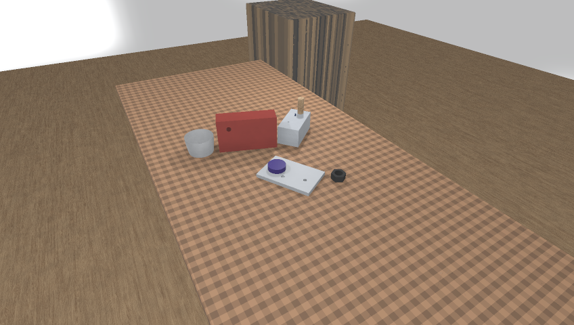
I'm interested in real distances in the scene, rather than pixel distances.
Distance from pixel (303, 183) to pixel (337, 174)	97 mm
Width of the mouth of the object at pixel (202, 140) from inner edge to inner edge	75 mm
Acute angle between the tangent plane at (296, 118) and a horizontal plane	0 degrees
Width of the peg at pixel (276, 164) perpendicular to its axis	46 mm
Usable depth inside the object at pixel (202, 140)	42 mm
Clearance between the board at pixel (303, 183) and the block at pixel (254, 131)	53 mm
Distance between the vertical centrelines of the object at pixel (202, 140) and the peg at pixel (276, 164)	230 mm
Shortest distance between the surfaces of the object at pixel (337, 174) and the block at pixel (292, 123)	150 mm
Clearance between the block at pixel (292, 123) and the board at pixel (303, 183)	73 mm
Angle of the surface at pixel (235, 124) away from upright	0 degrees
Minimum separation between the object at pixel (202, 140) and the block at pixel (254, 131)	11 mm
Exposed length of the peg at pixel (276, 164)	13 mm
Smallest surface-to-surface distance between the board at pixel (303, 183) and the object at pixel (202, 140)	160 mm
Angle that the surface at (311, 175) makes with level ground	0 degrees
